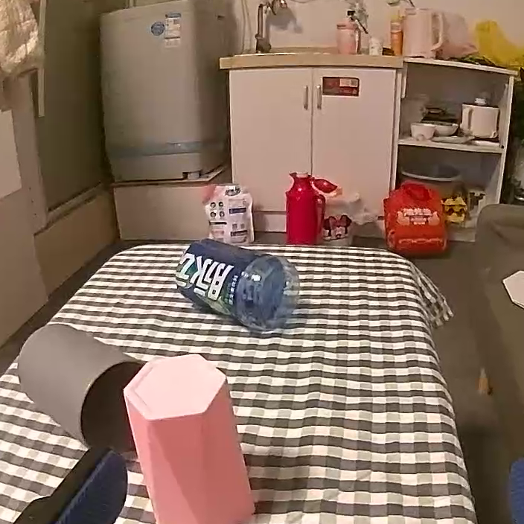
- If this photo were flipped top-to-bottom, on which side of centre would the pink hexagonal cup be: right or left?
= left
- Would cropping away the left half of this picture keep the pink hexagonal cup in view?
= no
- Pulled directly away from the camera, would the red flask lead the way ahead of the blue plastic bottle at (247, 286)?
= yes
